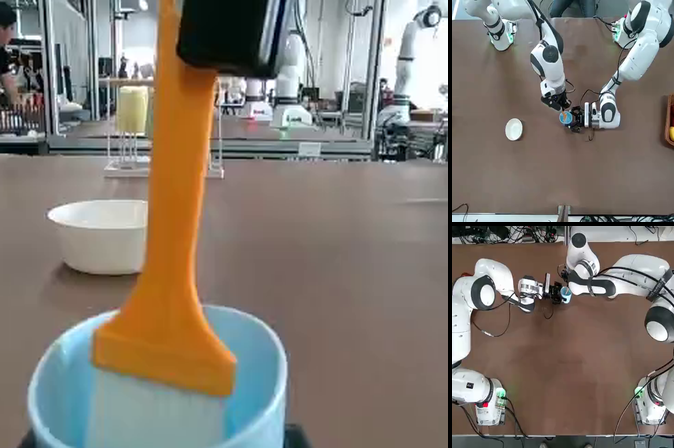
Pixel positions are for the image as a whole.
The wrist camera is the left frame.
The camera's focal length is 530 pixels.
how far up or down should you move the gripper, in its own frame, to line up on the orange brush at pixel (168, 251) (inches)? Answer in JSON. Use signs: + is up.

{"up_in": 2.3}

